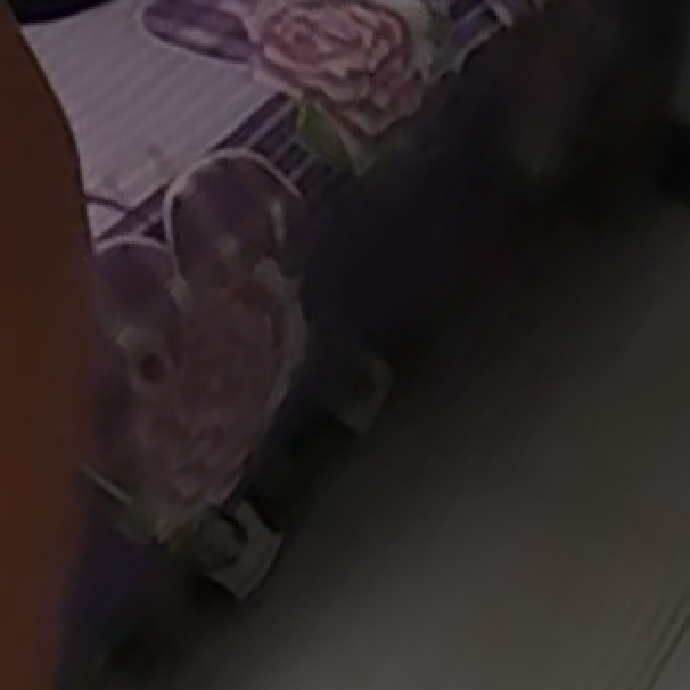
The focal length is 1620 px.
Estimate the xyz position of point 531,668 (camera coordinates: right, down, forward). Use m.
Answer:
(0.199, 0.345, 1.735)

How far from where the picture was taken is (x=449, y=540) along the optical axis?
1.769m

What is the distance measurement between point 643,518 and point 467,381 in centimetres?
23.8

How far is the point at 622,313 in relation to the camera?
5.967 ft

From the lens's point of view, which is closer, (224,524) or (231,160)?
(231,160)

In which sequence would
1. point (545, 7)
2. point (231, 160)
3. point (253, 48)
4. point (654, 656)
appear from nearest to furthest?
point (231, 160) → point (253, 48) → point (545, 7) → point (654, 656)

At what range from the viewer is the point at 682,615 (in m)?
1.682

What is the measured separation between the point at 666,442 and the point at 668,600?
0.571 ft

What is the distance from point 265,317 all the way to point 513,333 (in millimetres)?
626

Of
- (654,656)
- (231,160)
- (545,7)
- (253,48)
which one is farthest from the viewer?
(654,656)

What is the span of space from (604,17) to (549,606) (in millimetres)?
625

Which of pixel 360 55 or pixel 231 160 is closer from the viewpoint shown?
pixel 231 160

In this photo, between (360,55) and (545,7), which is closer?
(360,55)

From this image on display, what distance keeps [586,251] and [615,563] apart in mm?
373

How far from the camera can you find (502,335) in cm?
176.8

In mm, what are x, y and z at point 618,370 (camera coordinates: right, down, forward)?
(301, 28, 1776)

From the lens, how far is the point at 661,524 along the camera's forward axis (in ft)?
5.629

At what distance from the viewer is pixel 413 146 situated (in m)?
1.333

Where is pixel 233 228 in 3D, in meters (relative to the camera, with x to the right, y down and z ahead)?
(-0.081, -0.084, 1.176)

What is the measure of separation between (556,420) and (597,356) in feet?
0.274

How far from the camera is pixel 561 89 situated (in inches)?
62.15

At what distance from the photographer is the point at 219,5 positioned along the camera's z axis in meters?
1.416

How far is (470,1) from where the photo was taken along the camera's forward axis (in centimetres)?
143.8
